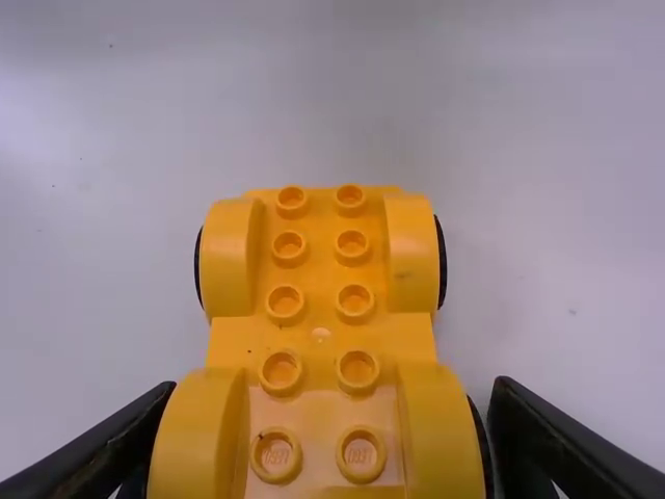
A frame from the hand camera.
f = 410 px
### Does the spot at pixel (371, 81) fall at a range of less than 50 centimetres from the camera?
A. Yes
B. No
A

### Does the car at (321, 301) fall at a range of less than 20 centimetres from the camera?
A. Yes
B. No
A

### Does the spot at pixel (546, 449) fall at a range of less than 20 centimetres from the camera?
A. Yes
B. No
A

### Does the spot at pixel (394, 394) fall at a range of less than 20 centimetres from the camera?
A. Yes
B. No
A

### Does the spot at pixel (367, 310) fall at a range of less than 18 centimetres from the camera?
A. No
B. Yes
B

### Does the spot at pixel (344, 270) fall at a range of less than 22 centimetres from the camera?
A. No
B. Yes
B

